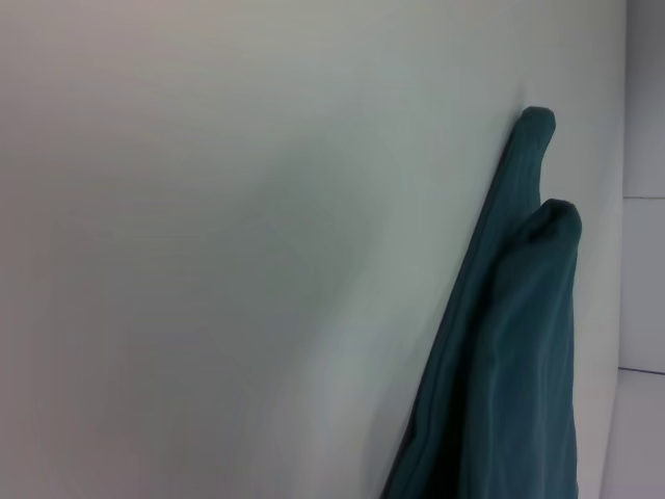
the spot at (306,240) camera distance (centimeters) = 13.9
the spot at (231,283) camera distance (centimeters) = 11.8
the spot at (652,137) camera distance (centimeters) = 91.8
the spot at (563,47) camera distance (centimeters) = 42.5
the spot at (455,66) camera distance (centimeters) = 22.4
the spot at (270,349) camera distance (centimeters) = 13.0
